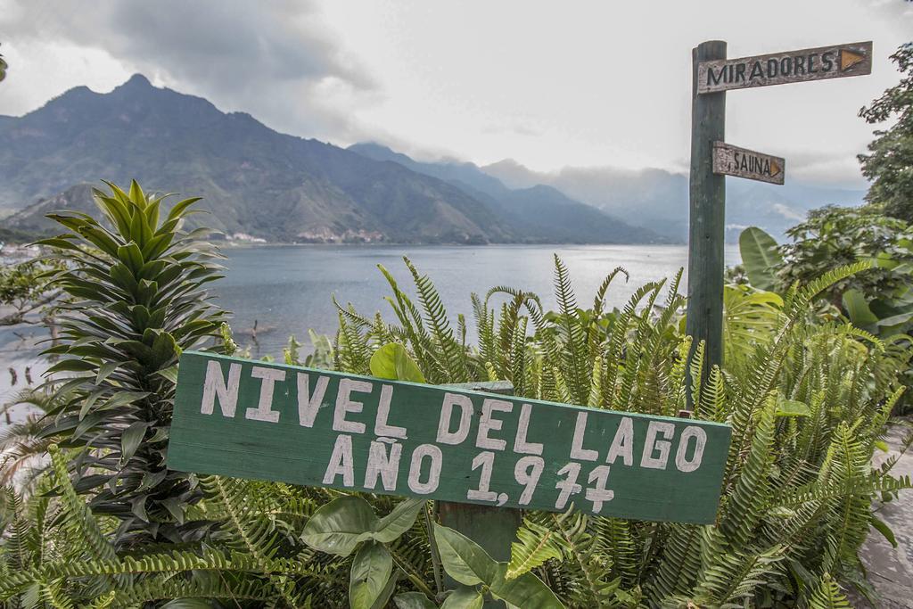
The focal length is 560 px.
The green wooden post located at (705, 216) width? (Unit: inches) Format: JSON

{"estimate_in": 5.2}

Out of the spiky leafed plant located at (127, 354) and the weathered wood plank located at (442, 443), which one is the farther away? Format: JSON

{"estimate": "spiky leafed plant"}

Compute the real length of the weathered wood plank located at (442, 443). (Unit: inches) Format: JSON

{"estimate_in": 36.6}

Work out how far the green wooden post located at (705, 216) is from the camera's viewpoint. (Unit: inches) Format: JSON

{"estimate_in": 88.6}

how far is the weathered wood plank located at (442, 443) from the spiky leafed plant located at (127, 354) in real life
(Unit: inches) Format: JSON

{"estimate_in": 34.1}

